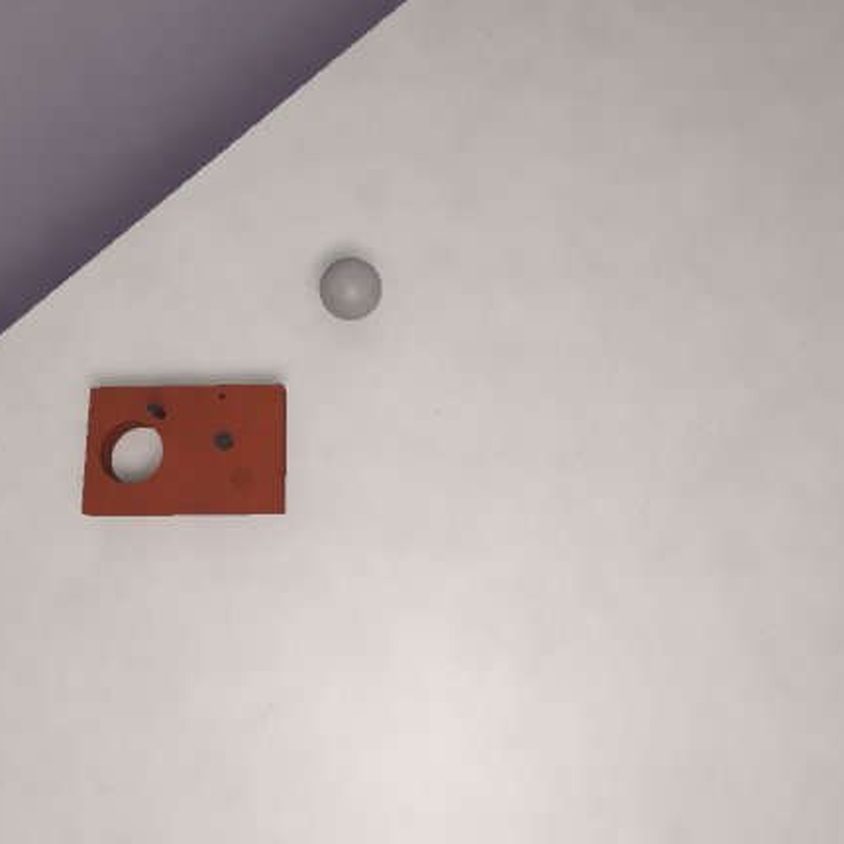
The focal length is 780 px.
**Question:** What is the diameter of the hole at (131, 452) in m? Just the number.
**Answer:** 0.054

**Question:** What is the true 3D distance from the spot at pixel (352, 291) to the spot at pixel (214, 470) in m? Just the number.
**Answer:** 0.193

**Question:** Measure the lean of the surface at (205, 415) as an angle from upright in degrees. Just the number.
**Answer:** 90

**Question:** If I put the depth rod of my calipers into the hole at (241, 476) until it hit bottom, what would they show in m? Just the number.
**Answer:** 0.003

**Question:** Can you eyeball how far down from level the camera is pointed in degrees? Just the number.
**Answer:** 79

